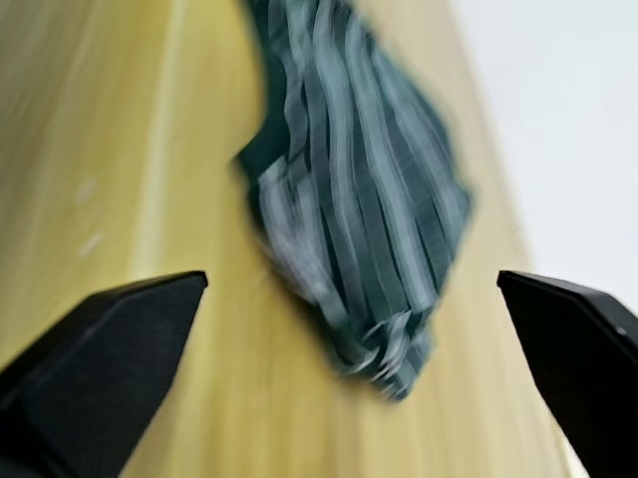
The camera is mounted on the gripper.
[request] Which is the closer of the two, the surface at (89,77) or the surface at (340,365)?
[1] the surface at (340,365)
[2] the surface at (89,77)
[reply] 2
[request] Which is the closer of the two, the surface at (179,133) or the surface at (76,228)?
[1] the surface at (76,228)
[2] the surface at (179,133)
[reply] 1
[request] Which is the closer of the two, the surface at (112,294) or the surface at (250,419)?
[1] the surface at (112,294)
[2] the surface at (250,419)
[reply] 1
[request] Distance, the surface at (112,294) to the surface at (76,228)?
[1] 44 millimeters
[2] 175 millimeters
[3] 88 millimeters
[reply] 3
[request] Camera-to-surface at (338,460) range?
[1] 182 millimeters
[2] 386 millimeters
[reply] 1
